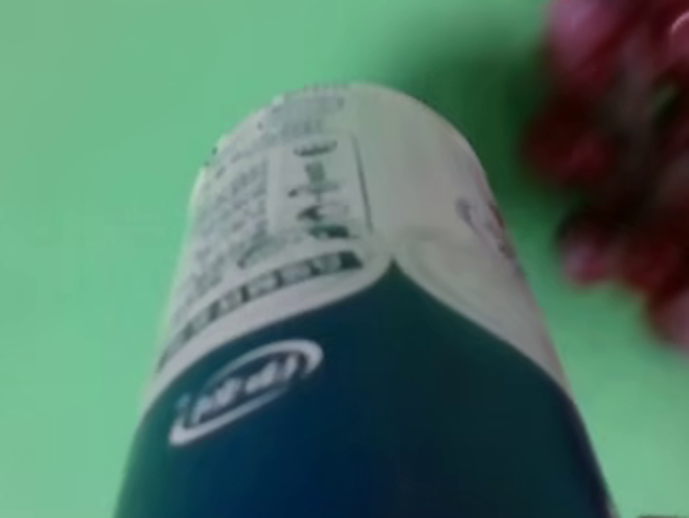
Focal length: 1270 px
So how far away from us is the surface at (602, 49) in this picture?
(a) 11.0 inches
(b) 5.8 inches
a
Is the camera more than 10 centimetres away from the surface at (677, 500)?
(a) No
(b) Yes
b
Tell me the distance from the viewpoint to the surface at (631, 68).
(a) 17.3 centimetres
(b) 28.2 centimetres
b
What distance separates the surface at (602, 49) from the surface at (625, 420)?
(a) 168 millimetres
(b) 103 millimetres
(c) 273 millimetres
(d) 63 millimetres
b
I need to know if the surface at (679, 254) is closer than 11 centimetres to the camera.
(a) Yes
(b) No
b
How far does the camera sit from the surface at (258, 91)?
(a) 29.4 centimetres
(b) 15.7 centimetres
a
